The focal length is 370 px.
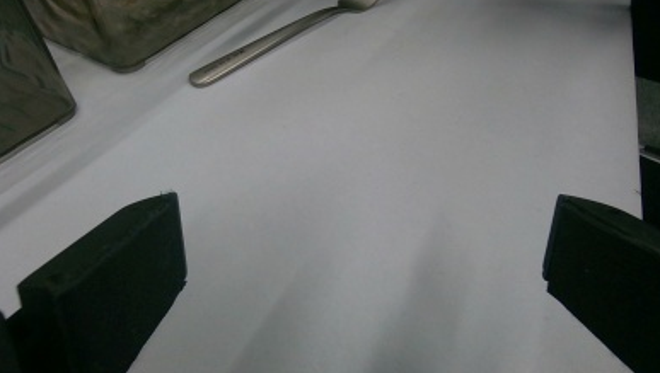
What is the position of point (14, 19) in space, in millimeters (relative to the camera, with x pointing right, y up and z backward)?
(-125, 66, -145)

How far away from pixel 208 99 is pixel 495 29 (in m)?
0.215

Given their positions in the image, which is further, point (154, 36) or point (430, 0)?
point (430, 0)

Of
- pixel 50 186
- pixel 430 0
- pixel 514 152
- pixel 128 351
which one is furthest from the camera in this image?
pixel 430 0

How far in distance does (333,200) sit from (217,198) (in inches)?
1.99

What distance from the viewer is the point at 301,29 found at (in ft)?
0.803

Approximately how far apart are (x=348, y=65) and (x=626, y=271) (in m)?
0.192

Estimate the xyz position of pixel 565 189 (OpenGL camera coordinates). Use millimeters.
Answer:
(116, -2, -181)

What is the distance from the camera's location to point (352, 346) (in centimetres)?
12.8

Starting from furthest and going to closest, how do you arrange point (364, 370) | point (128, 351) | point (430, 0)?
point (430, 0) > point (364, 370) > point (128, 351)

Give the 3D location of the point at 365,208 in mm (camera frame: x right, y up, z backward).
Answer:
(16, -10, -164)

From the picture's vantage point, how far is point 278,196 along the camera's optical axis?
0.164 m

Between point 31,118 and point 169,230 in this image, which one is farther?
point 31,118

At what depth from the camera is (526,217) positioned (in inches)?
6.64

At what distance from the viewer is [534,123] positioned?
8.26 inches

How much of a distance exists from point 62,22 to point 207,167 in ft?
0.399

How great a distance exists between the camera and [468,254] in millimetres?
154

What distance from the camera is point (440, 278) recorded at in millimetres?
146

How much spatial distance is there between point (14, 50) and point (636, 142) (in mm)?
309

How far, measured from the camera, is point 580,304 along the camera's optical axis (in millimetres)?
75

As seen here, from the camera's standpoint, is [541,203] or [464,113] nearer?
[541,203]

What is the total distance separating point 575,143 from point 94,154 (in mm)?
247

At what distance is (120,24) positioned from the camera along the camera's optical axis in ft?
0.617
